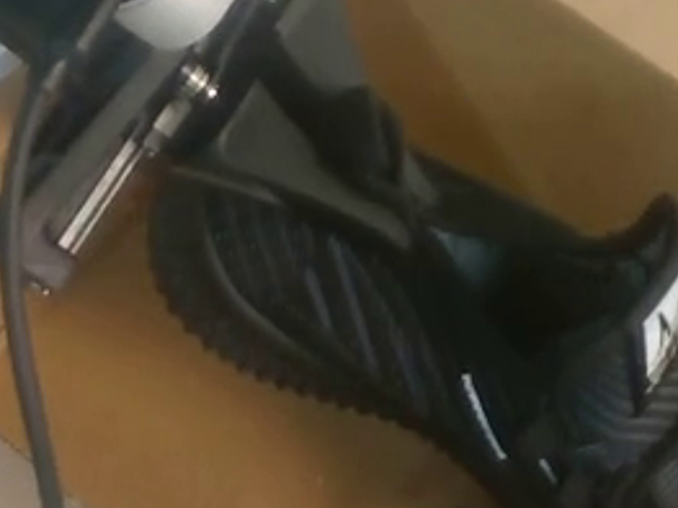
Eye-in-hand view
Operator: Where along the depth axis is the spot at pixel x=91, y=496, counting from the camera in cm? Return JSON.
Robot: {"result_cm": 52.2}
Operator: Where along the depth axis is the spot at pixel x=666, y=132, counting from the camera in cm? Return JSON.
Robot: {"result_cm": 48.9}
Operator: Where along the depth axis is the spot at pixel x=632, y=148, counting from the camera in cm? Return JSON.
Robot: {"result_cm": 50.4}
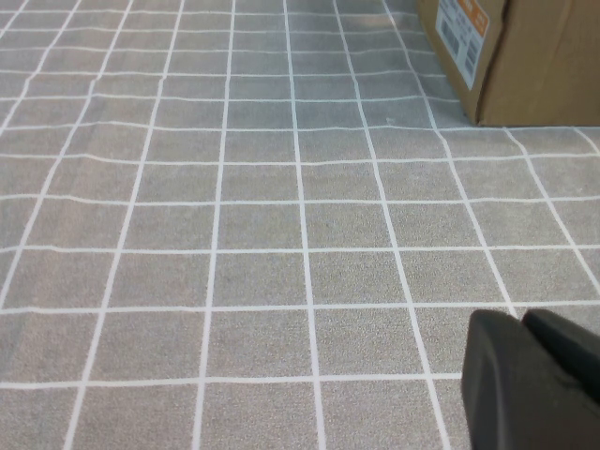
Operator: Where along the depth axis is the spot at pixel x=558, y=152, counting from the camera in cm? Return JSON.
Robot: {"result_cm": 37.2}
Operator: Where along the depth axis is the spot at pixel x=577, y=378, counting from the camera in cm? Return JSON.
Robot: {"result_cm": 8.5}
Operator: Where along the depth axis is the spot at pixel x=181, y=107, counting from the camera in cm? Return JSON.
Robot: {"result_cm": 40.1}
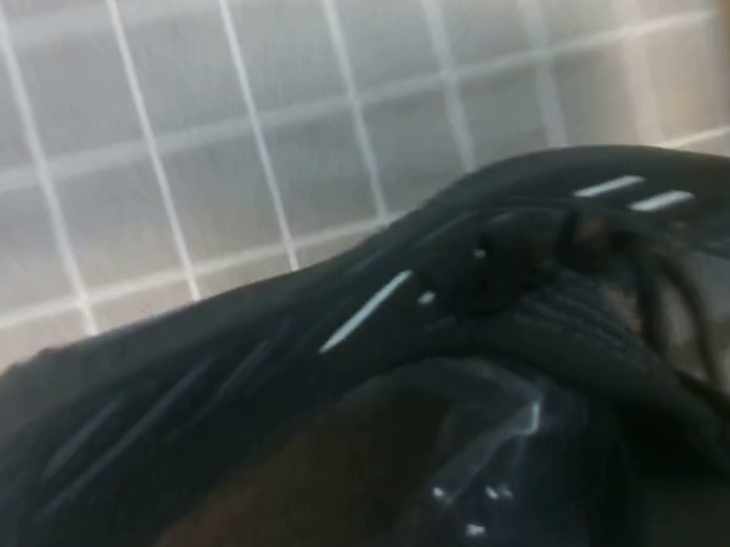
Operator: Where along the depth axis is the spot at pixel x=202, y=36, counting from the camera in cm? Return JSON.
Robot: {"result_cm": 28.5}
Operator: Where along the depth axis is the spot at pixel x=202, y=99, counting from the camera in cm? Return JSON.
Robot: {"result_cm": 28.5}
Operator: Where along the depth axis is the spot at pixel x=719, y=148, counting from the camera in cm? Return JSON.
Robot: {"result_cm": 32.5}
